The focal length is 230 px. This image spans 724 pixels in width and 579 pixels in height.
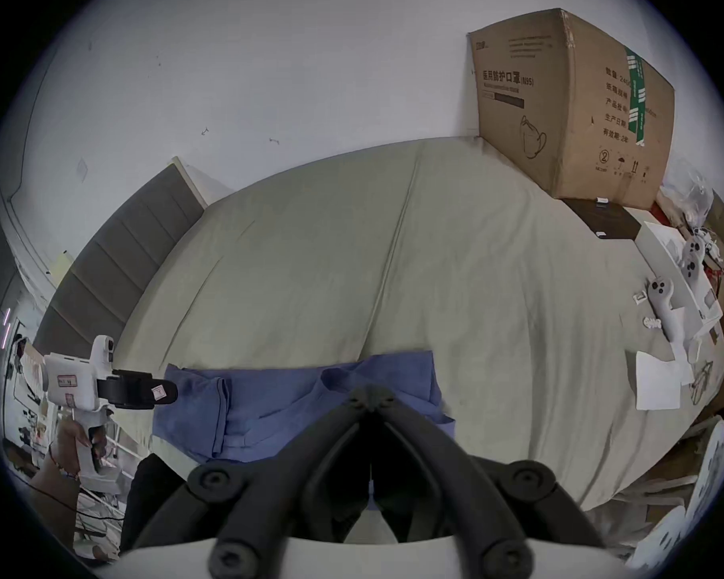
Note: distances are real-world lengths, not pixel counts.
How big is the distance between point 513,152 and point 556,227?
1.275 ft

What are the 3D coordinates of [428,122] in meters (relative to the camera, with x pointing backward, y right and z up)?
(-0.776, 0.281, 0.718)

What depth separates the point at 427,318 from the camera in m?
0.294

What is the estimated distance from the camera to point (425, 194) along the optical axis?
1.628ft

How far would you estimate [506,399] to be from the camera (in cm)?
20.1

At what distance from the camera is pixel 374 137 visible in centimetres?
85.0

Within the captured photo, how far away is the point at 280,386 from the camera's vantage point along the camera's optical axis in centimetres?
27.5

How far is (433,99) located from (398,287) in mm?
894

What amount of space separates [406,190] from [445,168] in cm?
17.5

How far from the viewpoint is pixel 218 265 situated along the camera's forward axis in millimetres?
547

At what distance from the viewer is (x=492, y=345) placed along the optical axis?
246 millimetres

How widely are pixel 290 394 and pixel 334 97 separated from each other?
3.392 ft

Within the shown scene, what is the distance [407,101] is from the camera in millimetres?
714

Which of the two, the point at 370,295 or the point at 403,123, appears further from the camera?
the point at 403,123

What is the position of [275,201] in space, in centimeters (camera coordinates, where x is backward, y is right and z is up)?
(-70.9, -29.8, 30.2)

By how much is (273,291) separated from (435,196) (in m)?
0.411

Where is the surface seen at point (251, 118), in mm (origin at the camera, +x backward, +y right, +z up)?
(-759, -508, 780)

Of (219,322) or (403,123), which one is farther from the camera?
(403,123)

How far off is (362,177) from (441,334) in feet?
1.844

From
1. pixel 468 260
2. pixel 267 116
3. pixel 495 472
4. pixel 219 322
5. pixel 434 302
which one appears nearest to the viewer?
pixel 495 472

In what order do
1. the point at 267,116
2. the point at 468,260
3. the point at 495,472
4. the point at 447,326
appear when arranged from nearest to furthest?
the point at 495,472 < the point at 447,326 < the point at 468,260 < the point at 267,116

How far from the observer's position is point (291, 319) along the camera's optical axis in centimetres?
35.4

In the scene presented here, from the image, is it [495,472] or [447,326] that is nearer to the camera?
[495,472]
